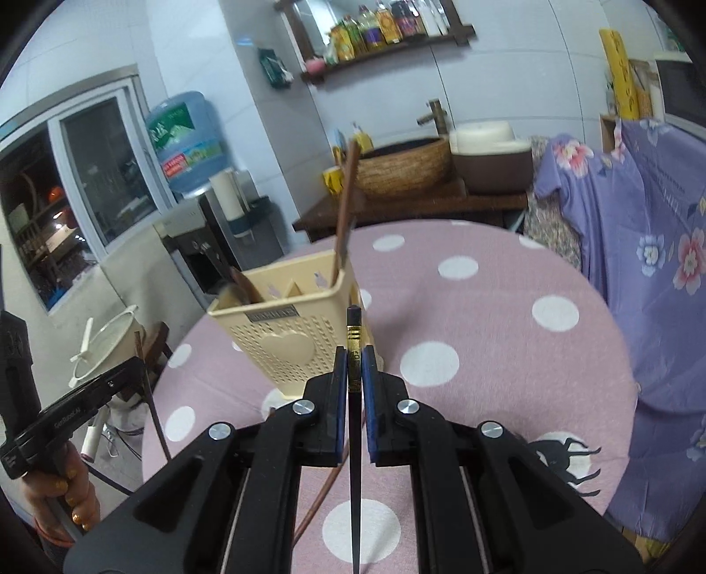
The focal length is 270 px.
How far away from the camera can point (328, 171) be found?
111.0cm

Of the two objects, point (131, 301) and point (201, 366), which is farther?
point (131, 301)

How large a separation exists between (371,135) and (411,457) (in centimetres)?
125.6

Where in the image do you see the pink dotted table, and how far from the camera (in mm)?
(486, 309), 341 mm

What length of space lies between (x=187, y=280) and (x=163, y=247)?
0.630ft

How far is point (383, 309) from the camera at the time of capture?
1.354 feet

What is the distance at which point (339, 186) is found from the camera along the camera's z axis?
1.124 meters

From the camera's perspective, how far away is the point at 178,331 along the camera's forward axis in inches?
39.46

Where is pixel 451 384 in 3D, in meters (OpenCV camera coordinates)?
(0.107, 0.109, 0.270)

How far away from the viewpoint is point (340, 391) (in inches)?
3.46

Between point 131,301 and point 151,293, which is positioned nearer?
point 131,301

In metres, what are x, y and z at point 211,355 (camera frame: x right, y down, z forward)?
(-0.267, 0.131, 0.447)

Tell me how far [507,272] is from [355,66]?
1086 mm

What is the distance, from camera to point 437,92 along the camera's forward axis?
86.6cm

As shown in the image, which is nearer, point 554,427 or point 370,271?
point 554,427

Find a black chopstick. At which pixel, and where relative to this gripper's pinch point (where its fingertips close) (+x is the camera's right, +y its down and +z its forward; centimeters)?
(353,336), offset (-0.1, -1.4, -1.4)

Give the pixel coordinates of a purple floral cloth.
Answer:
[640, 221]

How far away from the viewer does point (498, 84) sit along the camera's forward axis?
73.7cm

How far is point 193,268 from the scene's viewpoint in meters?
1.029

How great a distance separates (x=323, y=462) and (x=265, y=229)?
1102mm
